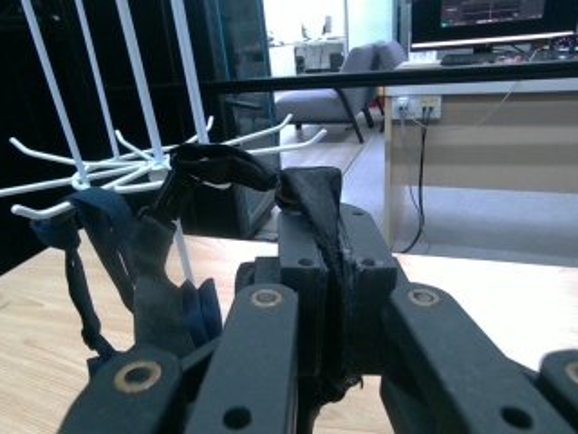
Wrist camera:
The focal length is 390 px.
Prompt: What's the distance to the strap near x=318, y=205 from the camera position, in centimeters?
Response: The strap near x=318, y=205 has a depth from the camera of 9.6cm.

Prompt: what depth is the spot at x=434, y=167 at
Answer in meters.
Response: In camera coordinates, the spot at x=434, y=167 has a depth of 1.433m.

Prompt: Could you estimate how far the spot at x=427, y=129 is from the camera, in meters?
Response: The spot at x=427, y=129 sits 1.378m from the camera.

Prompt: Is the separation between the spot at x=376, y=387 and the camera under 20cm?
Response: no

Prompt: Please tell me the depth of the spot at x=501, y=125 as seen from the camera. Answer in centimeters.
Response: The camera sees the spot at x=501, y=125 at a depth of 129.5cm.

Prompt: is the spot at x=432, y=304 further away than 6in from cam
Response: no

